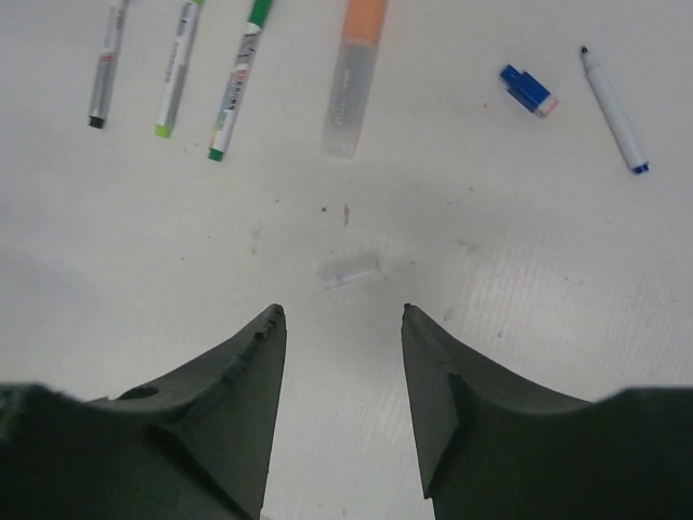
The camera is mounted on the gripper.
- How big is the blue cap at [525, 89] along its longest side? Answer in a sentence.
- It's 3.3 centimetres long.
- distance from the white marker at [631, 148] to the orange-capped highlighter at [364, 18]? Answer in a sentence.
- My estimate is 18.9 centimetres.
